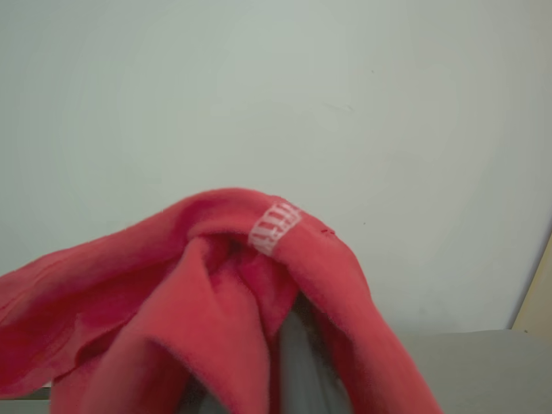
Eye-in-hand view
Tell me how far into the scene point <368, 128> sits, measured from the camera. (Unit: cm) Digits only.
70.9
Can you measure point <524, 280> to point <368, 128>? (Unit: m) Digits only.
0.875
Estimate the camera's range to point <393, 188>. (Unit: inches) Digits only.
30.0
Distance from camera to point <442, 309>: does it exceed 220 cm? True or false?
False
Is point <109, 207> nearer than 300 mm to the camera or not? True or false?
False
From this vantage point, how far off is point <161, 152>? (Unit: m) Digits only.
0.606
